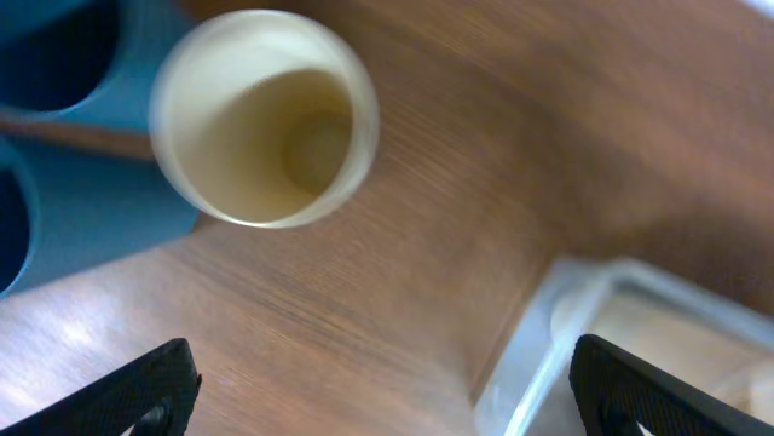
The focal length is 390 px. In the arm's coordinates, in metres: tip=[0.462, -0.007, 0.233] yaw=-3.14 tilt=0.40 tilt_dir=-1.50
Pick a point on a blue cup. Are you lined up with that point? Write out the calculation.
Blue cup: at (92, 207)
Spot straight below the gripper: (394, 244)
Gap right in the image ≈ -0.163 m
Gap up in the image ≈ 0.032 m
Image right, in the arm's axes = (cos(yaw), sin(yaw)) = (cos(-3.14), sin(-3.14)) = (-1.000, -0.002)
Image up, in the arm's axes = (-sin(yaw), cos(yaw)) = (0.002, -1.000)
Move = gap right × image right + gap up × image up = -0.163 × (-1.000, -0.002) + 0.032 × (0.002, -1.000) = (0.163, -0.032) m
New position = tip + move = (0.462, -0.007) + (0.163, -0.032) = (0.625, -0.039) m
Length of the move = √(0.163² + (-0.032)²) = 0.166 m
Lined up (within 0.02 m)? 0.166 ≥ 0.02, so no
